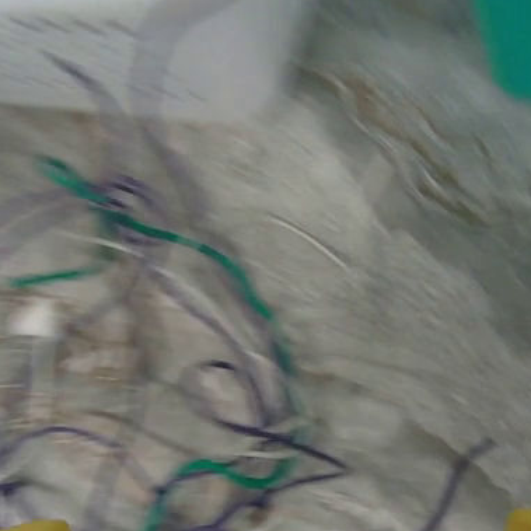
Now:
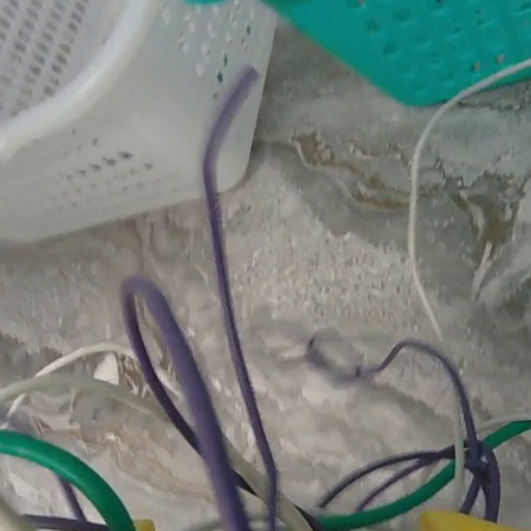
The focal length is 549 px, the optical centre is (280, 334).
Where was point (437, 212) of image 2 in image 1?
[521, 242]
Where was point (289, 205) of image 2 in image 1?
[327, 169]
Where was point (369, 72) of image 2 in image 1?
[507, 50]
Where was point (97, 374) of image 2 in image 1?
[21, 323]
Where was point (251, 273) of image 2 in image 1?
[261, 243]
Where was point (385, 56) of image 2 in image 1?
out of view
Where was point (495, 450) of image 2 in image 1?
out of view
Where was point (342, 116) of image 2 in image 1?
[411, 73]
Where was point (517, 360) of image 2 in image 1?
out of view
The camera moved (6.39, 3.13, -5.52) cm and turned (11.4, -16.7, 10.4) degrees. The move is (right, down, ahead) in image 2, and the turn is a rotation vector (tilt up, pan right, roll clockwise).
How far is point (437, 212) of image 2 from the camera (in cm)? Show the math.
Match in image 1: (521, 242)
Lens distortion: small
Without the rotation = (521, 242) rotated by (-11.4, 16.7, -10.4) degrees = (721, 280)
Disparity in x = 721 - 437 = 284 px
Pixels from centre = 721 - 280 = 441 px
Depth = (focal length × move right - pixels from centre × move ahead) / disparity = (549 × 6.39 - 441 × (-5.52)) / 284 = (3508.11 - (-2434.32)) / 284 = 5942.43 / 284 = 20.9 cm
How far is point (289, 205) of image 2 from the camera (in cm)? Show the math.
Match in image 1: (327, 169)
Lens distortion: small
Without the rotation = (327, 169) rotated by (-11.4, 16.7, -10.4) degrees = (469, 256)
Disparity in x = 469 - 289 = 180 px
Pixels from centre = 469 - 280 = 189 px
Depth = (focal length × move right - pixels from centre × move ahead) / disparity = (549 × 6.39 - 189 × (-5.52)) / 180 = (3508.11 - (-1043.28)) / 180 = 4551.39 / 180 = 25.3 cm
